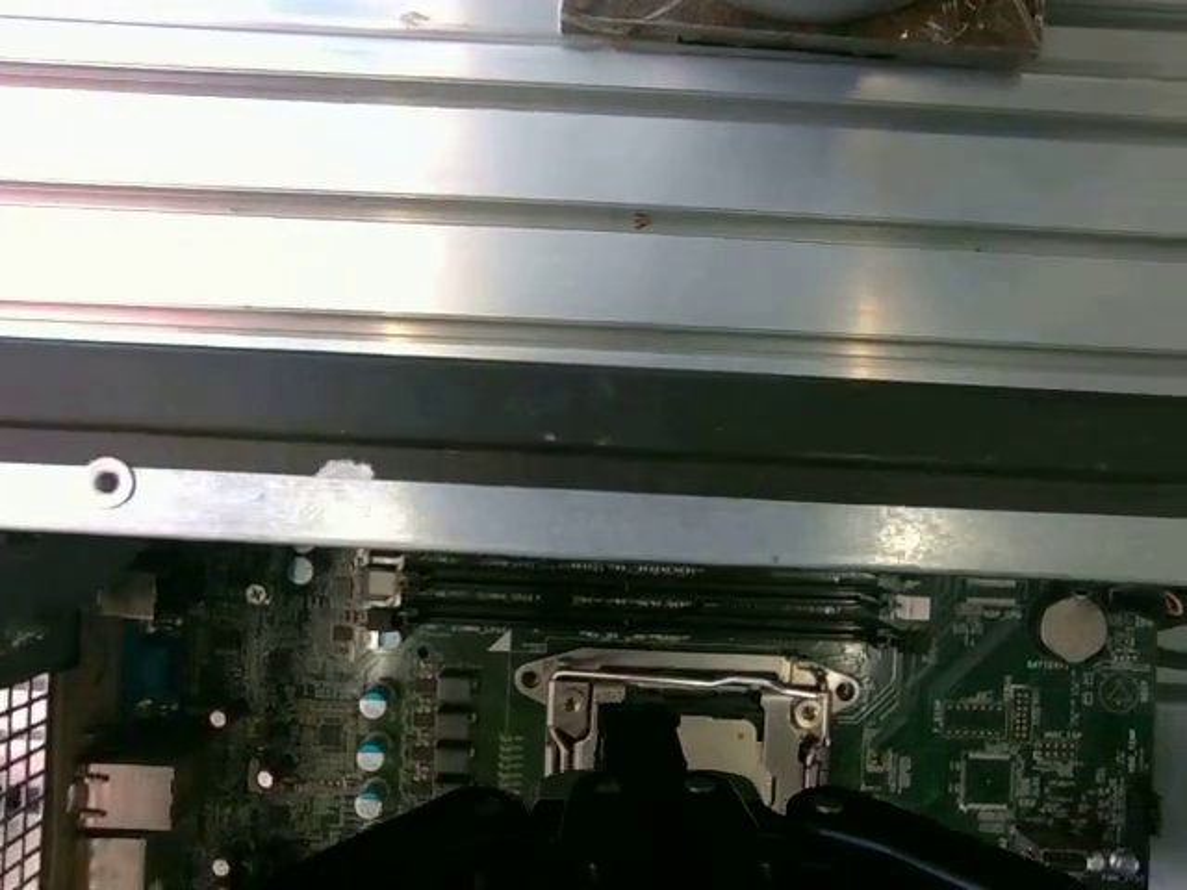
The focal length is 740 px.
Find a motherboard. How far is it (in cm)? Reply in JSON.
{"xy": [340, 686], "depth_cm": 21.7}
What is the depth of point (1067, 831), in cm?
22.0
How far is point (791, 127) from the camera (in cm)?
24.8
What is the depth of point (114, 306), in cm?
24.3
